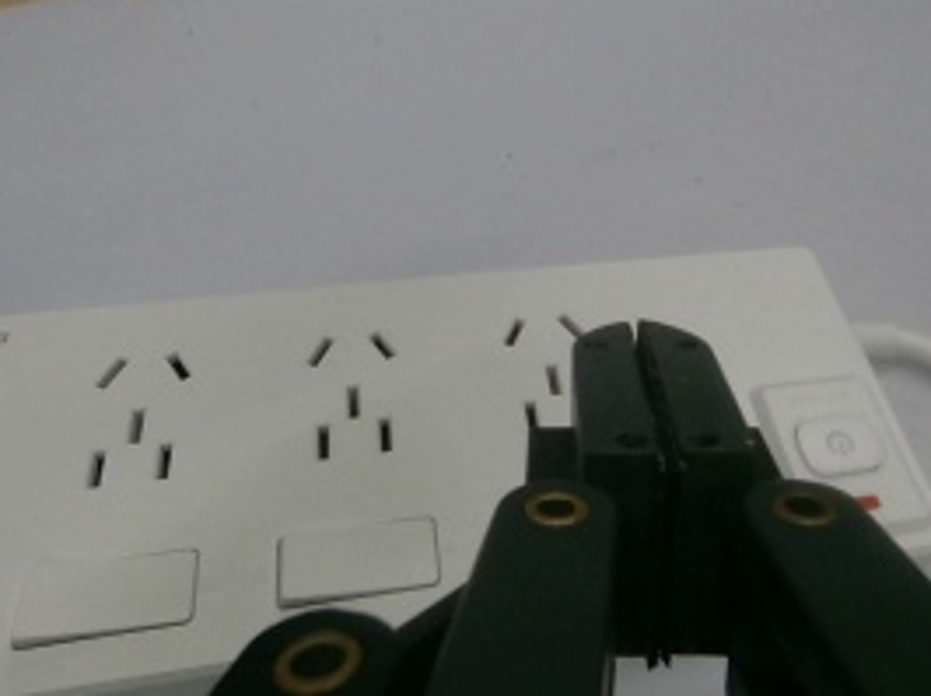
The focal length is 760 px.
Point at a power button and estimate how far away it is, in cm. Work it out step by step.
Position in the image: (841, 445)
Edges: (799, 449), (880, 449)
Size in pixels = 880 - 799 = 81 px
Actual size ≈ 1.8 cm
Depth = focal length × actual size / size in pixels = 760 × 1.8 / 81 = 16.9 cm
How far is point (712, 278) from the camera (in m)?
0.193
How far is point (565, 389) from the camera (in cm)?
17.0
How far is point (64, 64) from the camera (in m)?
0.260
